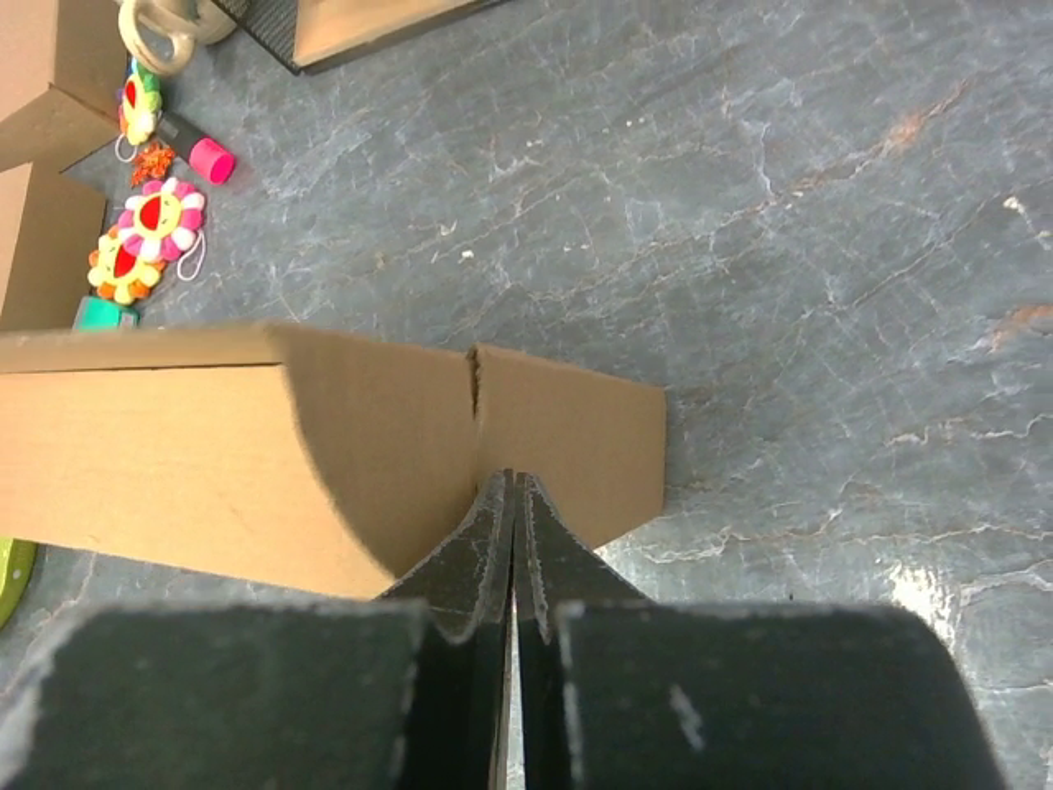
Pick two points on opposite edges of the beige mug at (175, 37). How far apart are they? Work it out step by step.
True span ≈ 7.9 cm
Edge pixels: (122, 37), (224, 37)
Apparent span = 224 − 122 = 102 px
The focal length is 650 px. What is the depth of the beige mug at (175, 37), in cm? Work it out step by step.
Distance from the camera = focal length × true span / apparent span = 650 × 7.9 / 102 = 50.3 cm
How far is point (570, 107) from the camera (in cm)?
37.2
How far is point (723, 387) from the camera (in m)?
0.306
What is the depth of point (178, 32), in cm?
49.1
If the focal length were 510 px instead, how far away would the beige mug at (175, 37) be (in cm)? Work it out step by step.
Distance from the camera = focal length × true span / apparent span = 510 × 7.9 / 102 = 39.5 cm
